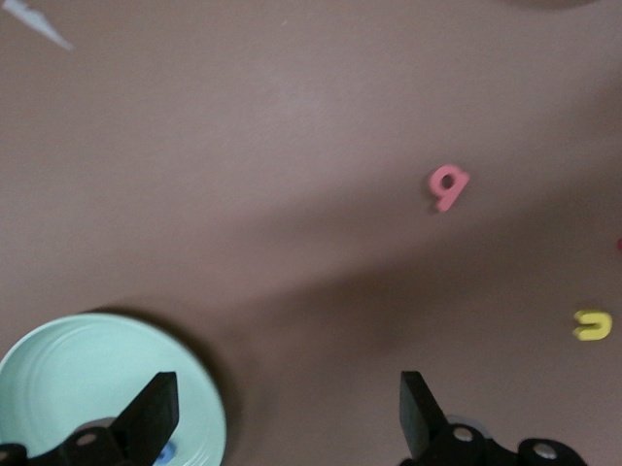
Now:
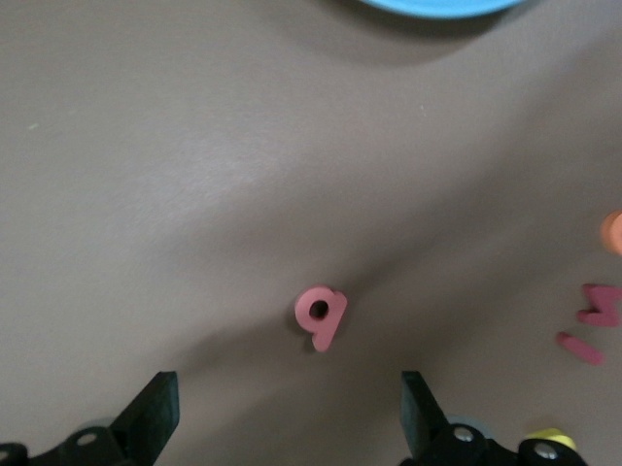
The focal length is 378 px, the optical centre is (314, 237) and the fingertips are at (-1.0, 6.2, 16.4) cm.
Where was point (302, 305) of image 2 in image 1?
[437, 175]
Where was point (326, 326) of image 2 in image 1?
[449, 194]
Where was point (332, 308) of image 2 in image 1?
[457, 182]
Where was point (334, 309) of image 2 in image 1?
[458, 182]
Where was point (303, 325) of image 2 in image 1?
[433, 190]
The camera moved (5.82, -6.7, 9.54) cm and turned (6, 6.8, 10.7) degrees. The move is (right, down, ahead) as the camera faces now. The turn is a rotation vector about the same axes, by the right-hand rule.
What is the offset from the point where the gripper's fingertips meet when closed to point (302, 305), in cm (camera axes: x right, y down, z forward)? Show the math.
Match in image 1: (437, 175)
Lens distortion: small
With the camera's turn undone = (437, 175) rotated by (-6, -6.8, -10.7) degrees = (379, 199)
Parallax in y = 199 − 305 = -106 px
Pixels from centre = 199 − 237 = -38 px
Depth = (focal length × move down − pixels from centre × move ahead) ÷ parallax = (378 × (-6.7) − (-38) × 9.54) ÷ (-106) = (-2532.6 − (-362.52)) ÷ (-106) = -2170.08 ÷ (-106) = 20.5 cm
Right of the camera = (x − centre x) × depth ÷ focal length = (302 − 314) × 20.5 ÷ 378 = -0.7 cm
Down from the camera = (y − centre y) × depth ÷ focal length = (305 − 237) × 20.5 ÷ 378 = 3.7 cm
From the fingertips = (right, down, depth) − fingertips = (-0.7, 3.7, 20.5) − (-1.0, 6.2, 16.4) = (0.3, -2.5, 4.1) cm
Is that point where the fingertips would close? no
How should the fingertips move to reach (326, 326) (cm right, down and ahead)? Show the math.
Match in image 1: (449, 194)
Lens distortion: small
With the camera's turn undone = (449, 194) rotated by (-6, -6.8, -10.7) degrees = (393, 215)
Parallax in y = 215 − 326 = -111 px
Pixels from centre = 215 − 237 = -22 px
Depth = (focal length × move down − pixels from centre × move ahead) ÷ parallax = (378 × (-6.7) − (-22) × 9.54) ÷ (-111) = (-2532.6 − (-209.88)) ÷ (-111) = -2322.72 ÷ (-111) = 20.9 cm
Right of the camera = (x − centre x) × depth ÷ focal length = (326 − 314) × 20.9 ÷ 378 = 0.7 cm
Down from the camera = (y − centre y) × depth ÷ focal length = (326 − 237) × 20.9 ÷ 378 = 4.9 cm
From the fingertips = (right, down, depth) − fingertips = (0.7, 4.9, 20.9) − (-1.0, 6.2, 16.4) = (1.7, -1.3, 4.5) cm
Is that point where the fingertips would close? no
